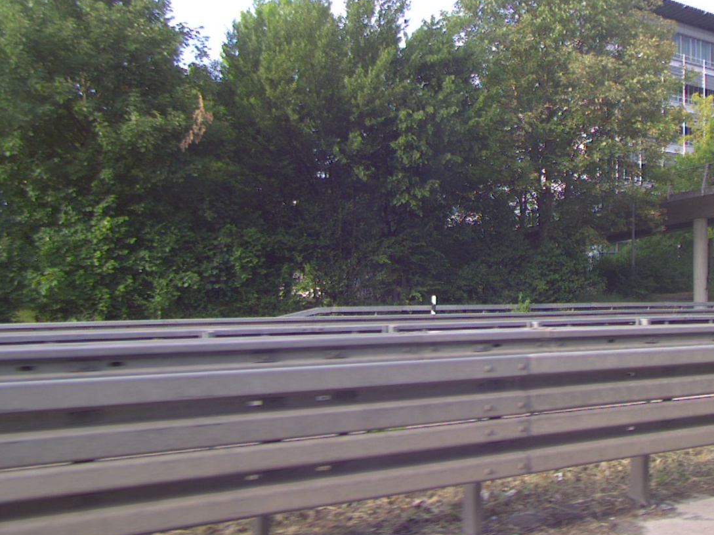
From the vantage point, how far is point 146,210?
754 inches

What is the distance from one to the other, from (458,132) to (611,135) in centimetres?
929

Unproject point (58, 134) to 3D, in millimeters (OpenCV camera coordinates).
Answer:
(-8253, -3572, 18644)

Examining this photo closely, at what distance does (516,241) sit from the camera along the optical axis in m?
24.2

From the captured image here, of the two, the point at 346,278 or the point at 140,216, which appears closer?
the point at 140,216

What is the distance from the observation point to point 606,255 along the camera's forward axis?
39885mm

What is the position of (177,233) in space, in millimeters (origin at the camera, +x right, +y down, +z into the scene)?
(-5104, -935, 18910)

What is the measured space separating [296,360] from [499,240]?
71.2 ft

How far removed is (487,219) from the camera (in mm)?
23612

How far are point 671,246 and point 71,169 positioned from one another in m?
37.7

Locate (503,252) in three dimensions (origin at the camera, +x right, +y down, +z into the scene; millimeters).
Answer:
(5538, -562, 24084)

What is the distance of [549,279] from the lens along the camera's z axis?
2469 cm

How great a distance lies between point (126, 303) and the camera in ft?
66.7

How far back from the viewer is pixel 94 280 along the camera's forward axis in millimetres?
18132

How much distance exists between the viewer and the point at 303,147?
2023 centimetres

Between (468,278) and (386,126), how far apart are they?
268 inches

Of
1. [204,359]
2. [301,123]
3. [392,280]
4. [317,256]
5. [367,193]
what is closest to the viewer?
[204,359]

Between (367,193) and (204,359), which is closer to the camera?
(204,359)

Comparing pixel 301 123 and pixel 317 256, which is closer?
pixel 301 123

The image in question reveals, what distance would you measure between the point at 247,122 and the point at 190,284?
4.83m

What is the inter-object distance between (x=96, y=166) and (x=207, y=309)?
5.49 meters

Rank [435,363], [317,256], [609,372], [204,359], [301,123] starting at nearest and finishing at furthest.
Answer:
[204,359], [435,363], [609,372], [301,123], [317,256]

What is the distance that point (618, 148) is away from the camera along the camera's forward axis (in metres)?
21.6
